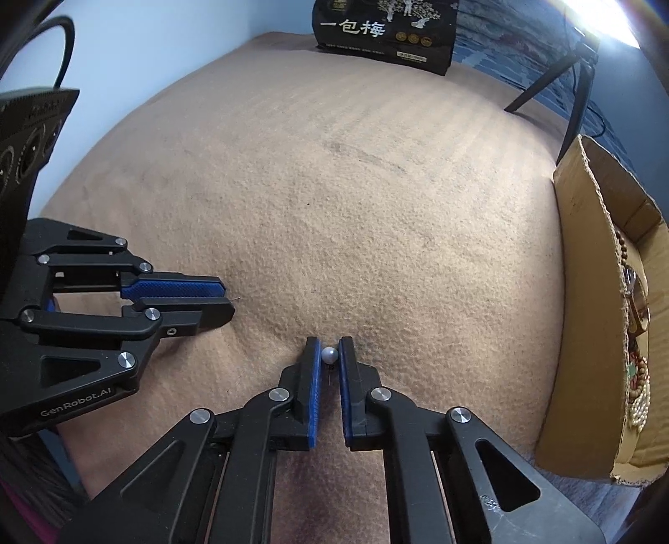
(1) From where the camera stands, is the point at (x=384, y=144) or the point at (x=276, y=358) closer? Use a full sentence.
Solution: In this photo, of the point at (x=384, y=144) and the point at (x=276, y=358), the one closer to the camera is the point at (x=276, y=358).
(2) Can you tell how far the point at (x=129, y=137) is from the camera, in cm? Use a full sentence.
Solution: In this image, the depth of the point at (x=129, y=137) is roughly 25.3 centimeters.
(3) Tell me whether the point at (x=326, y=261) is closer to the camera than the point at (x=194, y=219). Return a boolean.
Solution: True
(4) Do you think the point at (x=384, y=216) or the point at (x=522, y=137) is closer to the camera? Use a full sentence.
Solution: Comparing how far the point at (x=384, y=216) and the point at (x=522, y=137) are from the camera, the nearer is the point at (x=384, y=216).
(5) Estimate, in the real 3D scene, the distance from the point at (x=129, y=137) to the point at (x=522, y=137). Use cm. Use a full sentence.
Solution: The distance separating the point at (x=129, y=137) and the point at (x=522, y=137) is roughly 52.7 centimeters.
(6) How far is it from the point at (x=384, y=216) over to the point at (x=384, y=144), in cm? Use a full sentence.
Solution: In the real scene, the point at (x=384, y=216) and the point at (x=384, y=144) are separated by 7.8 centimeters, point to point.
